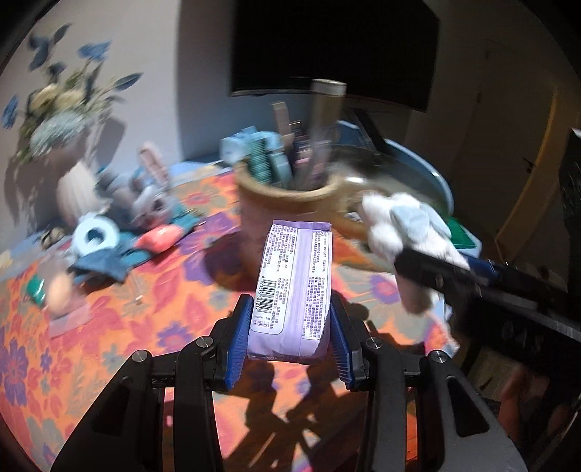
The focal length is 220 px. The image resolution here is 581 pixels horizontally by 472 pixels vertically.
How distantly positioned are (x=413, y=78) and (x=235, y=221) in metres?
0.89

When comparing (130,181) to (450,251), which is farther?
(130,181)

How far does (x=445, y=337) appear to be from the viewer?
19.9 cm

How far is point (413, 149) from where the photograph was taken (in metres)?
1.17

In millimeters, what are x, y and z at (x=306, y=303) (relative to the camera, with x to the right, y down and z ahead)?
(9, 31, 109)

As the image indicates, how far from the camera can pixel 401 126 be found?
3.086 ft

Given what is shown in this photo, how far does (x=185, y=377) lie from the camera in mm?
57

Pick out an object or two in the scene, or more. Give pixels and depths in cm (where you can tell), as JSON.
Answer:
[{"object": "floral cloth", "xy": [108, 320], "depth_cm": 18.5}, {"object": "white vase", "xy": [74, 196]}, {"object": "red pouch", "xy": [159, 240], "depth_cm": 23.4}, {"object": "grey plush", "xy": [145, 189], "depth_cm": 24.5}, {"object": "brown pen cup", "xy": [286, 207], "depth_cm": 17.1}, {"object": "purple tissue pack", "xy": [294, 287], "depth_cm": 11.4}]

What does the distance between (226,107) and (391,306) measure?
1.731 ft

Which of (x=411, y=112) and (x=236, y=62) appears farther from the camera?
(x=411, y=112)

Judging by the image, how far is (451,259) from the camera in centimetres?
12.0

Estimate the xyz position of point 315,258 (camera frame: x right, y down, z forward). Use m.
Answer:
(0.015, 0.009, 0.126)

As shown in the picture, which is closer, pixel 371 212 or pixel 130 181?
pixel 371 212

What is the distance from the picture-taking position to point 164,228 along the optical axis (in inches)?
9.70

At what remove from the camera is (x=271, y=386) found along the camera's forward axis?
167 mm

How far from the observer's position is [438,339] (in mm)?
199

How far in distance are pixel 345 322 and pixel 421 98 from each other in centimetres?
107.7

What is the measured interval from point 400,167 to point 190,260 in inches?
16.46
